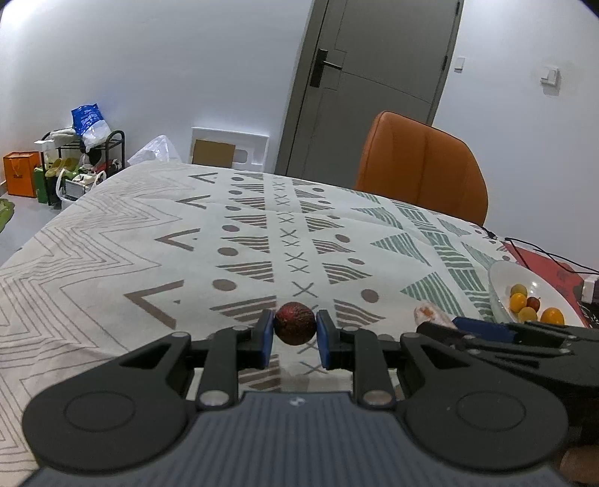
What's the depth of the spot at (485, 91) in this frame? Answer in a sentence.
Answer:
The camera is 993 mm from the spot at (485, 91).
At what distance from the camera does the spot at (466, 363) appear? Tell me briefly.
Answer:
69 mm or so.
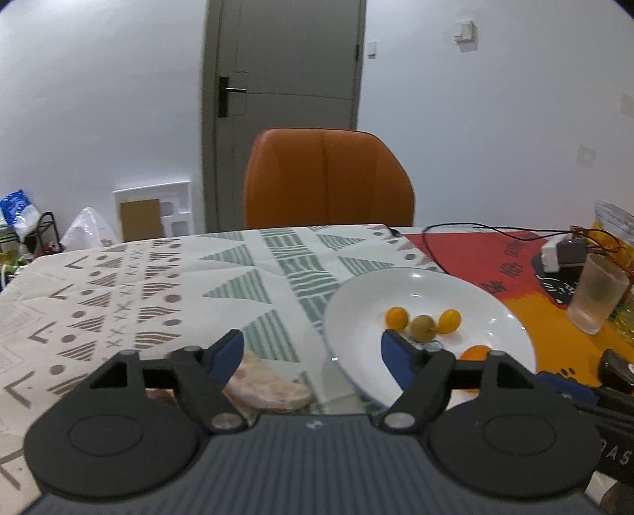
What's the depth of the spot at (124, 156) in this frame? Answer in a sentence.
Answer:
The camera is 1304 mm from the spot at (124, 156).
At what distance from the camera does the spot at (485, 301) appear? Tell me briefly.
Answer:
290 mm or so.
